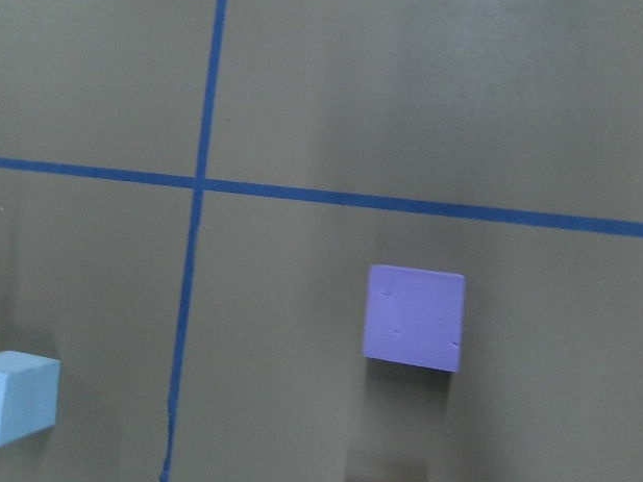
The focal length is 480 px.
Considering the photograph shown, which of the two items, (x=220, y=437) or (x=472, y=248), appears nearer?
(x=472, y=248)

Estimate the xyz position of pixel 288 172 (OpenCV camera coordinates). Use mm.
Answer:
(-28, -57, 401)

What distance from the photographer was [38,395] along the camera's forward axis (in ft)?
1.415

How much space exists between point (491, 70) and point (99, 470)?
0.478m

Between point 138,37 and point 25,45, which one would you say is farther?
point 25,45

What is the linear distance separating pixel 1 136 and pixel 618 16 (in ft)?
1.815

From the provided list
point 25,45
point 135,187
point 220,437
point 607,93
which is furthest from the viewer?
point 25,45

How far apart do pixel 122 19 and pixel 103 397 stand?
351 mm

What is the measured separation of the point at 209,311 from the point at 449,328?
0.684 ft

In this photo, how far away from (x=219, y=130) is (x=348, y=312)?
0.193m

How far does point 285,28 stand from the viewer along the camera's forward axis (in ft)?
1.334

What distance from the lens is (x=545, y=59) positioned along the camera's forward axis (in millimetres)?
353

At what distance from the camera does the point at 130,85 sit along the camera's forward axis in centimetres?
44.4

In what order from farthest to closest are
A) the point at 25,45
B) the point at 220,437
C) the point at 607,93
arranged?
the point at 25,45 → the point at 220,437 → the point at 607,93

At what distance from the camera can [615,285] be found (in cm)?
33.6

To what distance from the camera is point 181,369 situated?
16.52 inches

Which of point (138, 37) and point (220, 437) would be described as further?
point (138, 37)

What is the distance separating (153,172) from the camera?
1.424 ft

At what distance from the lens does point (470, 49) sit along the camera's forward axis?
36.7cm

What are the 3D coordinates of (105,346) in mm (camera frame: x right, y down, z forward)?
(-197, 96, 440)

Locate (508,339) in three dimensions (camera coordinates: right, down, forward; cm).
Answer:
(13.7, 7.3, 35.3)

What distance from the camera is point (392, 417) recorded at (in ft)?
1.220

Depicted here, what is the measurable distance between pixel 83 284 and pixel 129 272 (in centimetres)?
5.0
